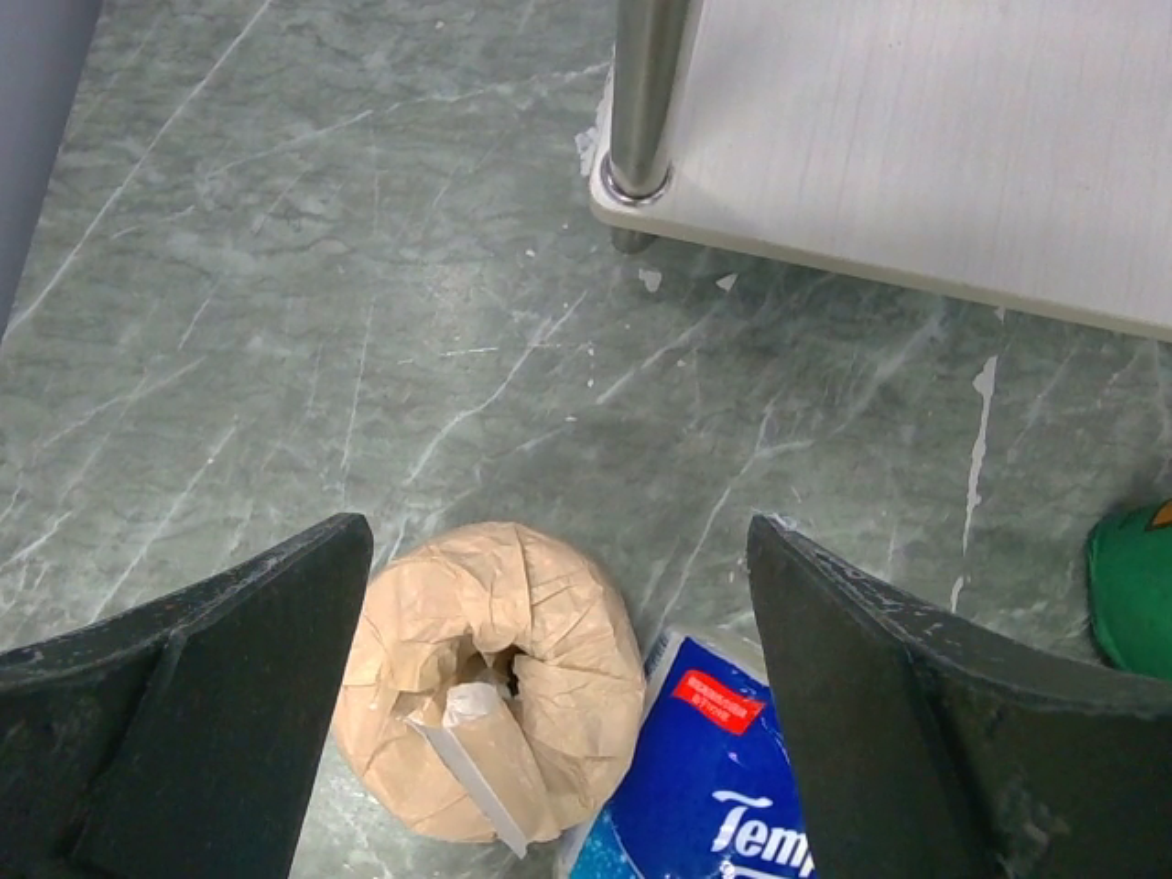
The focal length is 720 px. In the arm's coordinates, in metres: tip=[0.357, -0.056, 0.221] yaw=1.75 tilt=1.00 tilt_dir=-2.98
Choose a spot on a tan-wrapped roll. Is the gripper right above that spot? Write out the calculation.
Tan-wrapped roll: pixel (489, 590)
Spot straight below the gripper: (582, 536)
Gap right in the image ~ -0.031 m
Gap up in the image ~ -0.018 m
Image right, in the arm's axes = (cos(yaw), sin(yaw)) = (cos(1.75), sin(1.75)) = (-0.178, 0.984)
Image up, in the arm's axes = (-sin(yaw), cos(yaw)) = (-0.984, -0.178)
Move = gap right * image right + gap up * image up = -0.031 * (-0.178, 0.984) + (-0.018) * (-0.984, -0.178) = (0.023, -0.027) m
New position = tip + move = (0.357, -0.056) + (0.023, -0.027) = (0.380, -0.083) m
Length of the move = sqrt(0.023**2 + (-0.027)**2) = 0.035 m
Lined up (within 0.02 m)? 0.035 >= 0.02, so no
